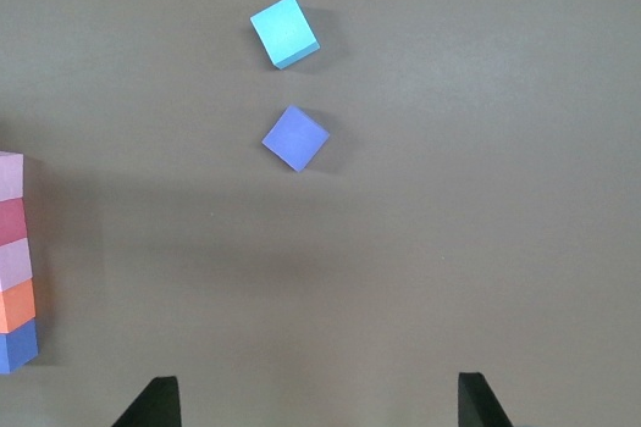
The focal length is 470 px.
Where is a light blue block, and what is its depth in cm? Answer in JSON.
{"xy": [281, 26], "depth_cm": 56.0}
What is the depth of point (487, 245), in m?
0.663
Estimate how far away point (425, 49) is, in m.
0.615
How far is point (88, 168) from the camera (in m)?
0.659
